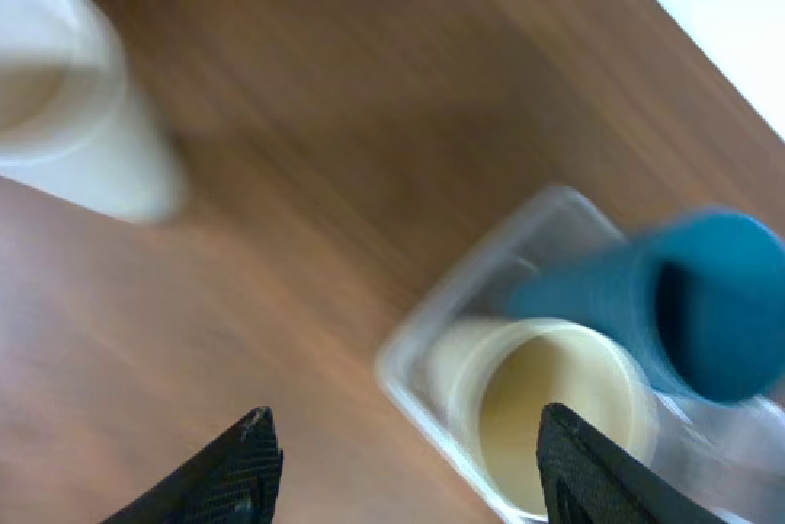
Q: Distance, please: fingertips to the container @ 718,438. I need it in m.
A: Around 0.429 m to the container @ 718,438.
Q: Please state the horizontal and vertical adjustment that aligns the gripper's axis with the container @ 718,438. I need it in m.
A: In the end effector's frame, pointing the fingers straight at the container @ 718,438 calls for a shift of 0.266 m to the right and 0.245 m down.
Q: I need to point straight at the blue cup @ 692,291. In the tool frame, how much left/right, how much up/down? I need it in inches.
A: Aligning the claw with the blue cup @ 692,291 in the gripper's frame takes 5.8 in to the right and 1.9 in down.
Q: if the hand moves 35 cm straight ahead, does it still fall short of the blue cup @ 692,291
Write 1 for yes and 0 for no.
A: 0
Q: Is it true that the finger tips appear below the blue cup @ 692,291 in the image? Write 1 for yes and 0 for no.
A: 1.
